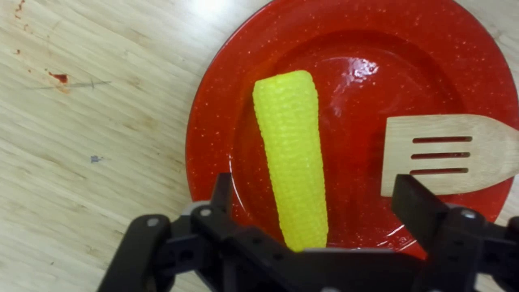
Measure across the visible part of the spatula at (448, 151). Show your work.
Real size ~ 6.0 cm
Opposite edges: (448, 114), (450, 194)
Apparent size = sqrt((450 - 448)**2 + (194 - 114)**2) = 80 px
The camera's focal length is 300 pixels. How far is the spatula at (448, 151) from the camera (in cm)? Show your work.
Depth = focal length * real size / apparent size = 300 * 6.0 / 80 = 22.5 cm
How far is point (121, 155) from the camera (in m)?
0.242
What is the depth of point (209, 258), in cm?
11.7
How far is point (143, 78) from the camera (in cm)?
23.1
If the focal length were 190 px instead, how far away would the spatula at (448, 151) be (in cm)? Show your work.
Depth = focal length * real size / apparent size = 190 * 6.0 / 80 = 14.2 cm
